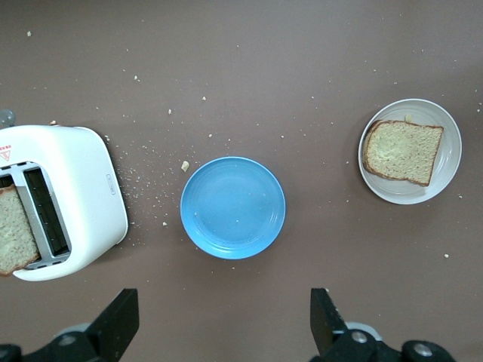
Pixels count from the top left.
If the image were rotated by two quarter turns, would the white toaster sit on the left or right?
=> right
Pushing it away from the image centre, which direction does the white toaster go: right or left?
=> left
